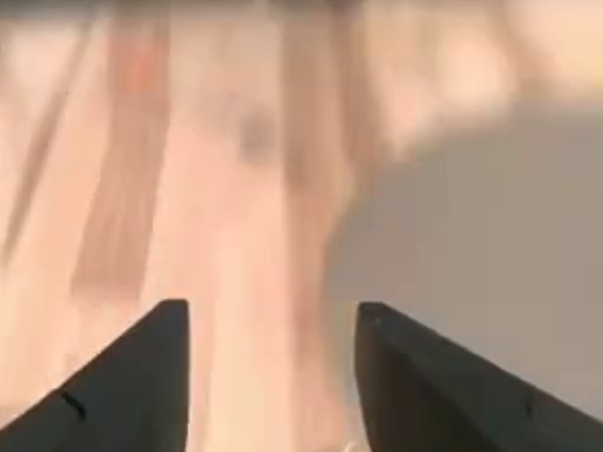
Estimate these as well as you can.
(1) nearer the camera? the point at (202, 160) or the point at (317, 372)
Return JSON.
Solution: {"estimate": "point at (317, 372)"}
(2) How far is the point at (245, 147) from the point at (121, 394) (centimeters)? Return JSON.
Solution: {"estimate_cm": 44.8}
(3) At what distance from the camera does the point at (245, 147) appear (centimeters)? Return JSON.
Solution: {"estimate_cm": 51.5}
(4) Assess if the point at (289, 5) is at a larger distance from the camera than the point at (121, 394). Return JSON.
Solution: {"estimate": true}
